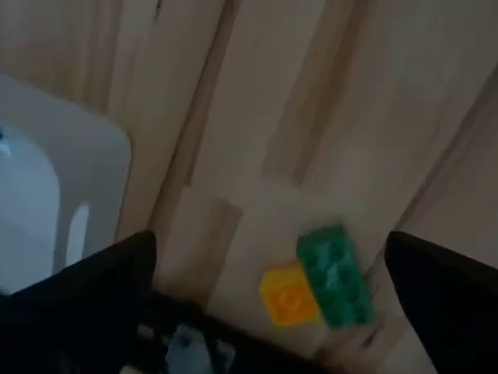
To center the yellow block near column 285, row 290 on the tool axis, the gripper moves 17mm right and 83mm down.
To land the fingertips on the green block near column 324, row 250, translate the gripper 39mm right, 52mm down and 88mm forward.
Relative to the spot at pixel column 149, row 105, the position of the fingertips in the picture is lower.
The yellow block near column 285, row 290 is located 123mm from the end effector's fingertips.
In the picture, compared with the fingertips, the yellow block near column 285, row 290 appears lower.
